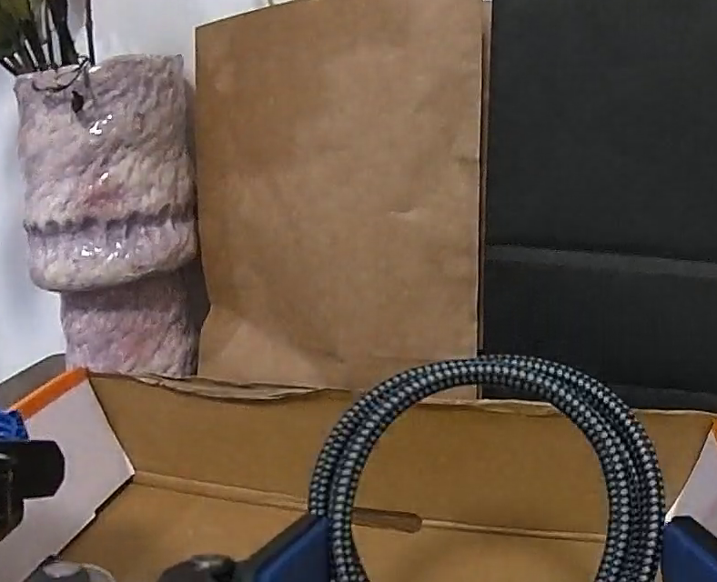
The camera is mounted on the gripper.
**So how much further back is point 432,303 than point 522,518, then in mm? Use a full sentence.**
The depth gap between point 522,518 and the farther point 432,303 is 84 mm.

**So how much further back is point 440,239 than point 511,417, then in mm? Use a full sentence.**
The depth gap between point 511,417 and the farther point 440,239 is 91 mm.

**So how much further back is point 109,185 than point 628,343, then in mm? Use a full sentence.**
The depth gap between point 628,343 and the farther point 109,185 is 115 mm.

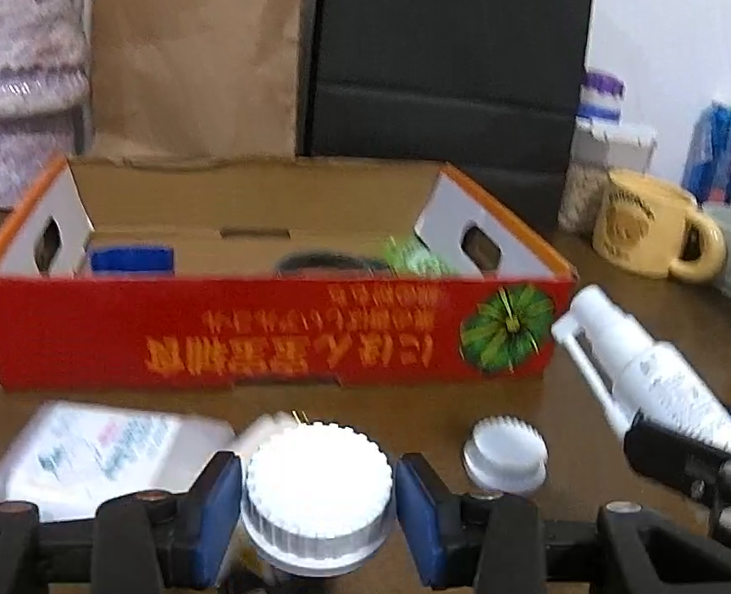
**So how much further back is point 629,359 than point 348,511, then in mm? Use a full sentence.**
The depth gap between point 348,511 and the farther point 629,359 is 72 mm.

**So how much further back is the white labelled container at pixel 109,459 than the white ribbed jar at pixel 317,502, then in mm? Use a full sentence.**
The depth gap between the white ribbed jar at pixel 317,502 and the farther white labelled container at pixel 109,459 is 77 mm.

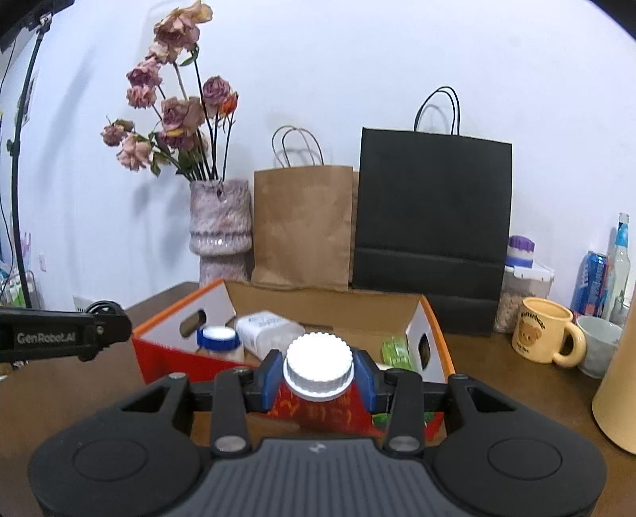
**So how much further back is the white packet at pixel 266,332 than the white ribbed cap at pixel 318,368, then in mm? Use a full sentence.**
The depth gap between the white ribbed cap at pixel 318,368 and the farther white packet at pixel 266,332 is 230 mm.

